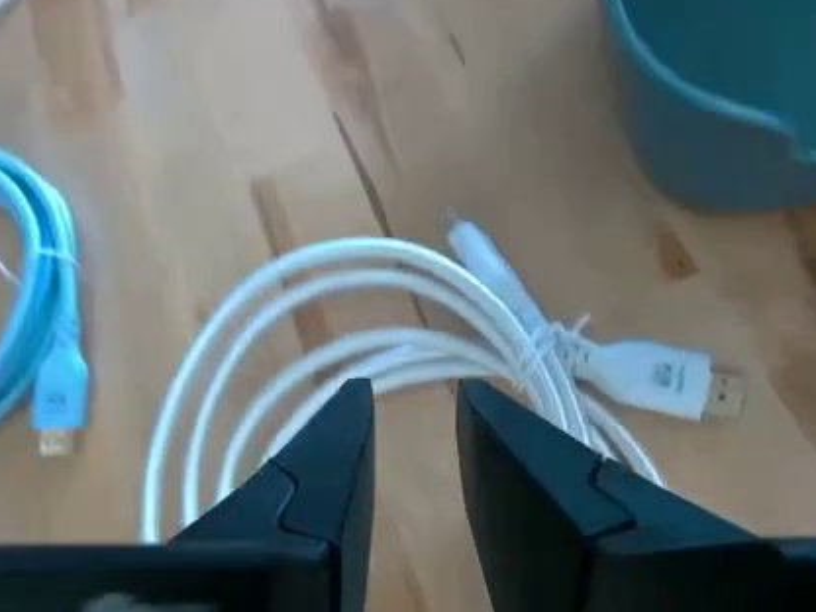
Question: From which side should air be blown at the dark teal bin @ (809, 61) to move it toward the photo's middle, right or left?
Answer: right

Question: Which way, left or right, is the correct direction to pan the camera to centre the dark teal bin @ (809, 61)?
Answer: right

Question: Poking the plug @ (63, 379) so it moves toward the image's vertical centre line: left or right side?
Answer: left

